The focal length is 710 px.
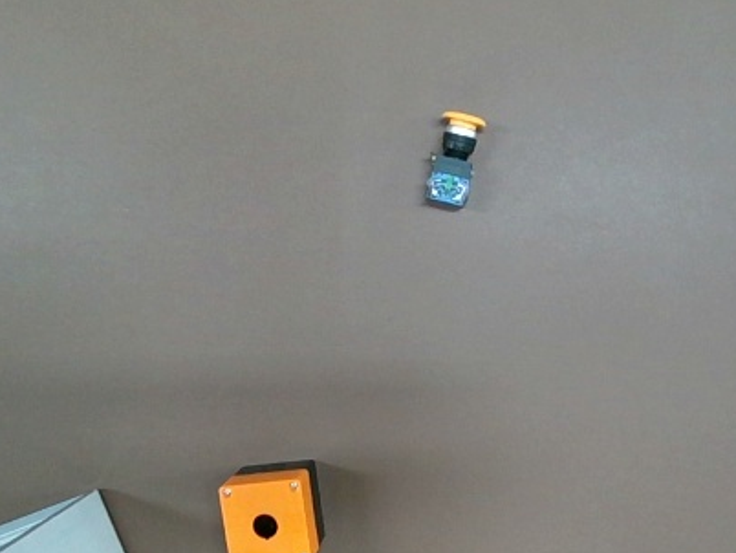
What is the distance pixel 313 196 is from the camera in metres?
0.66

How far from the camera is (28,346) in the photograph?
0.69 m

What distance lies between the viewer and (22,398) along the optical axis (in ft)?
2.29

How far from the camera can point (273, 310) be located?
26.14 inches

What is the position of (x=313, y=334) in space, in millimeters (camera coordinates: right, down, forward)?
(-48, 54, 659)

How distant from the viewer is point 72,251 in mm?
688

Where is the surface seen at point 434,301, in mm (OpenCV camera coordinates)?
(61, 23, 644)

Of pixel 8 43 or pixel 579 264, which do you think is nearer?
pixel 579 264

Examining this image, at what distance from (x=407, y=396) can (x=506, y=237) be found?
0.17 metres

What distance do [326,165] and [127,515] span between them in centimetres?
38.0

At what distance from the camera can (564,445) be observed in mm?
630

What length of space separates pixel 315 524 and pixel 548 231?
33.6 centimetres

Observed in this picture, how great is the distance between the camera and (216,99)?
0.67m

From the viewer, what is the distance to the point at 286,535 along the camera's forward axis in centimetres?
60.3

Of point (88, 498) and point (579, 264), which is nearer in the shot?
point (579, 264)

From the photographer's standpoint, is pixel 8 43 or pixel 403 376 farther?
pixel 8 43

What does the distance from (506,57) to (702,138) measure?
0.19 metres

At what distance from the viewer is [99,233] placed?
2.244 feet

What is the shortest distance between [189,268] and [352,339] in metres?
0.16

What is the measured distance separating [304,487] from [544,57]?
43.1cm

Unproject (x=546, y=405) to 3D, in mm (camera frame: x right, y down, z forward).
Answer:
(164, 119, 631)
